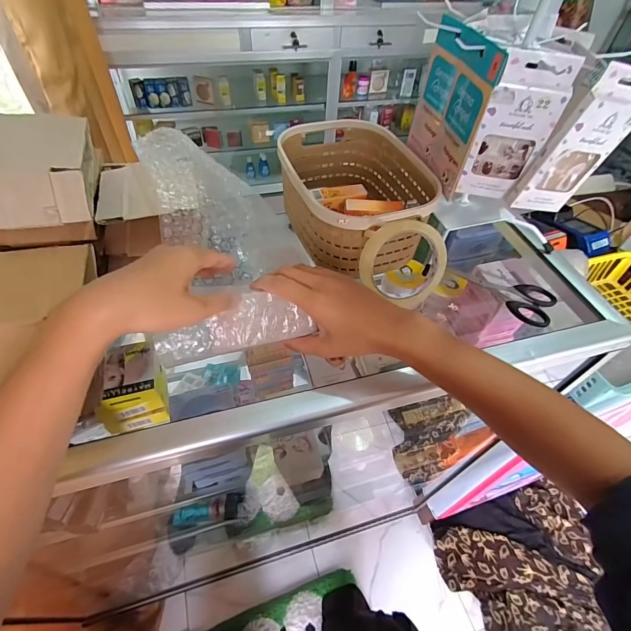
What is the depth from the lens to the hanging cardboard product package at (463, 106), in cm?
40.3
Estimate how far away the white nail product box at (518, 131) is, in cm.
37.8
